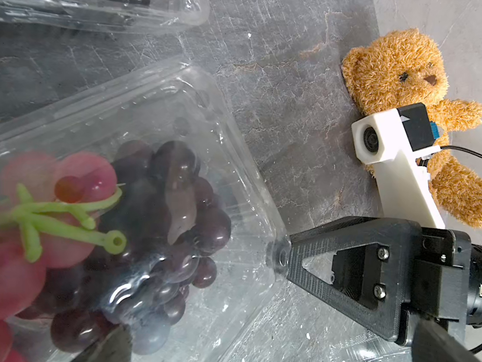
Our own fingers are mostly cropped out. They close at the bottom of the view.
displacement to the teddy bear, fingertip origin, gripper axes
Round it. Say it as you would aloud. right sixteen centimetres; up three centimetres; forward thirty-three centimetres
